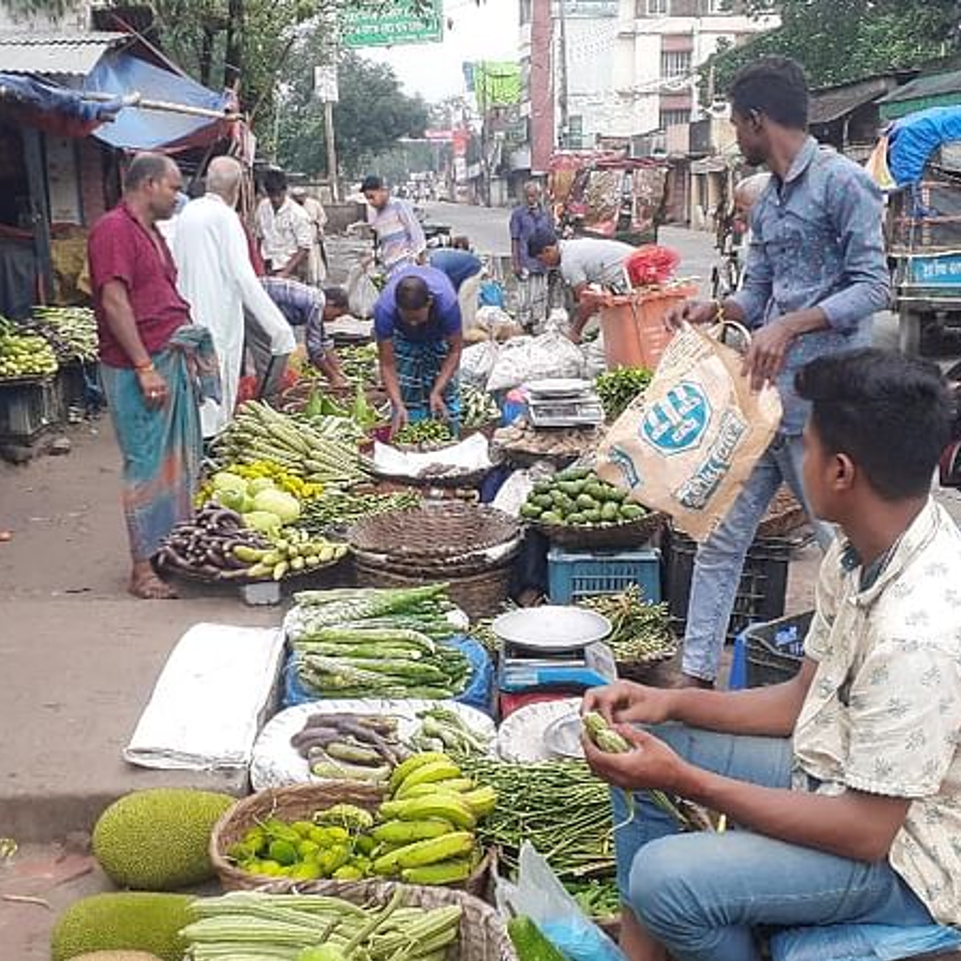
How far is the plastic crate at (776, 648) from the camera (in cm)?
414.5
